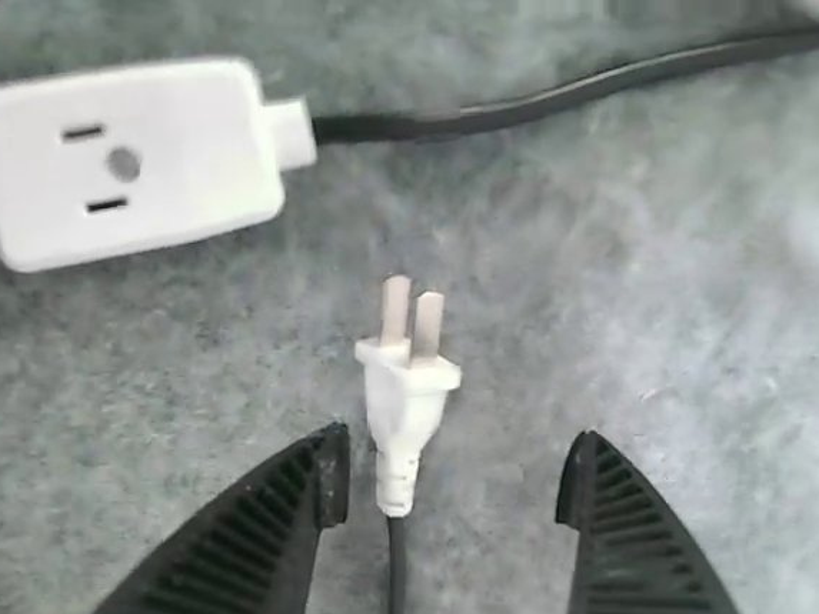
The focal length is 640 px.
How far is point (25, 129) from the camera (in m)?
0.104
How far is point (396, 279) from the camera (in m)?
0.136
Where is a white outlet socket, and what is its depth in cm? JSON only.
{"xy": [120, 139], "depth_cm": 10.7}
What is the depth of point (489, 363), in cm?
15.0
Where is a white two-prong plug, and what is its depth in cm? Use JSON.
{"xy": [403, 386], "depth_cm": 13.2}
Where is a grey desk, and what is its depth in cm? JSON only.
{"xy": [676, 286], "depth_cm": 15.5}
